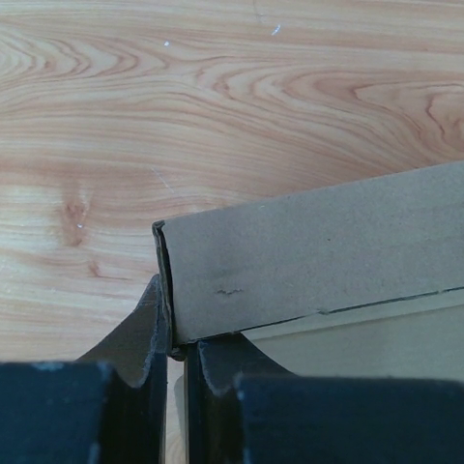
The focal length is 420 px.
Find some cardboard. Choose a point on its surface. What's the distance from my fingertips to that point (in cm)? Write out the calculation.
Where the fingertips would meet: at (177, 285), depth ~ 14.9 cm
Cardboard: at (437, 229), depth ~ 8.9 cm
Forward = object depth - fingertip depth = 8.9 - 14.9 = -6.0 cm
Right of the fingertips ~ 5.6 cm
Down from the fingertips ~ -1.9 cm
Straight-line distance = sqrt(forward**2 + right**2 + down**2) = sqrt((-6.0)**2 + 5.6**2 + (-1.9)**2) = 8.4 cm
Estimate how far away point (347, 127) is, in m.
0.229
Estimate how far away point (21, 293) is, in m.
0.237
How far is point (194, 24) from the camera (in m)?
0.248
